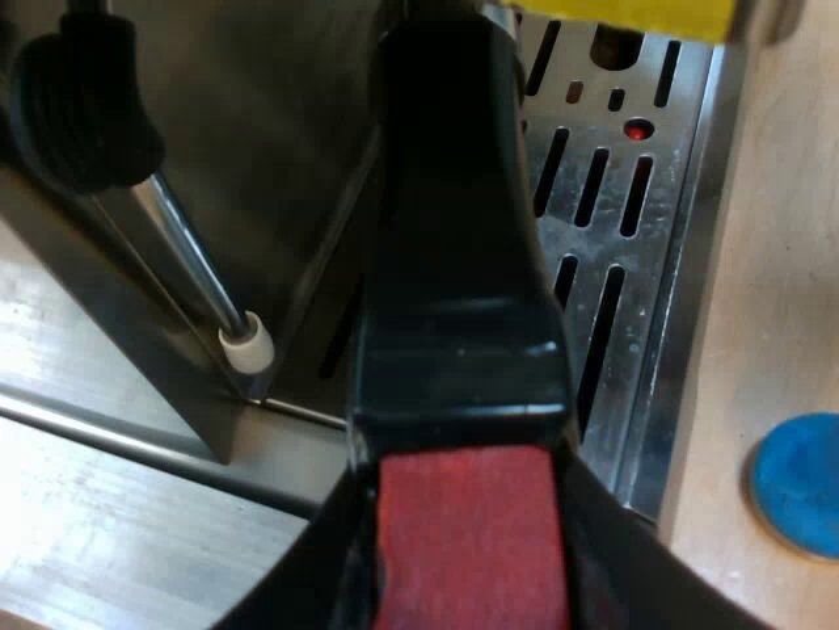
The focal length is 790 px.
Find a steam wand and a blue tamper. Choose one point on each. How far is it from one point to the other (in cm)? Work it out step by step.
Steam wand: pixel (198, 263), depth ≈ 18.1 cm
Blue tamper: pixel (800, 483), depth ≈ 26.3 cm
Difference across the image ≈ 18.6 cm
Depth difference = 26.3 - 18.1 = 8.2 cm
Total distance = √(difference across the image² + depth difference²) = √(18.6² + 8.2²) = 20.3 cm
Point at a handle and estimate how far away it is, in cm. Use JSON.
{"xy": [459, 263], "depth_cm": 9.9}
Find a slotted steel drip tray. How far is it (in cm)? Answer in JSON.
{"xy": [656, 263], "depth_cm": 26.5}
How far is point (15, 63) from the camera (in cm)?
12.4
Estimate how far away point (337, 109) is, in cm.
26.3
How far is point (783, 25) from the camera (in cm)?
7.2
